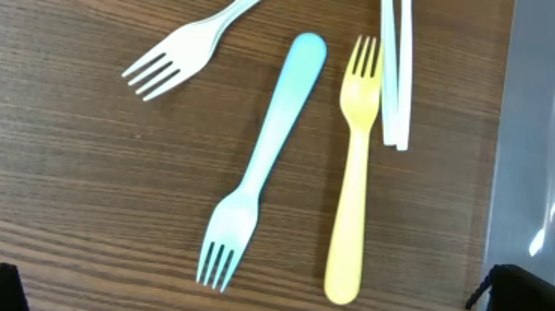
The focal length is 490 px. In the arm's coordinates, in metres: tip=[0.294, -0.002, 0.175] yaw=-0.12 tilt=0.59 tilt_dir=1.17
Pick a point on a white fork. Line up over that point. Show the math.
White fork: pixel (182, 53)
Where the gripper would land: (195, 208)
Error right in the image ≈ -0.010 m
Error up in the image ≈ 0.088 m
Image right, in the arm's axes = (cos(yaw), sin(yaw)) = (cos(-0.12), sin(-0.12)) = (0.993, -0.120)
Image up, in the arm's axes = (-sin(yaw), cos(yaw)) = (0.120, 0.993)
Move = error right * image right + error up * image up = -0.010 * (0.993, -0.120) + 0.088 * (0.120, 0.993) = (0.001, 0.089) m
Target = tip + move = (0.294, -0.002) + (0.001, 0.089) = (0.295, 0.087) m
Length of the move = sqrt(0.001^2 + 0.089^2) = 0.089 m
Lined up before the move (within 0.02 m)? 0.089 >= 0.02, so no
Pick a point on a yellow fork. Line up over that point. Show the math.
Yellow fork: pixel (363, 75)
Where the gripper would land: (195, 208)
Error right in the image ≈ 0.101 m
Error up in the image ≈ 0.082 m
Image right, in the arm's axes = (cos(yaw), sin(yaw)) = (cos(-0.12), sin(-0.12)) = (0.993, -0.120)
Image up, in the arm's axes = (-sin(yaw), cos(yaw)) = (0.120, 0.993)
Move = error right * image right + error up * image up = 0.101 * (0.993, -0.120) + 0.082 * (0.120, 0.993) = (0.110, 0.069) m
Target = tip + move = (0.294, -0.002) + (0.110, 0.069) = (0.404, 0.067) m
Length of the move = sqrt(0.110^2 + 0.069^2) = 0.130 m
Lined up before the move (within 0.02 m)? 0.130 >= 0.02, so no
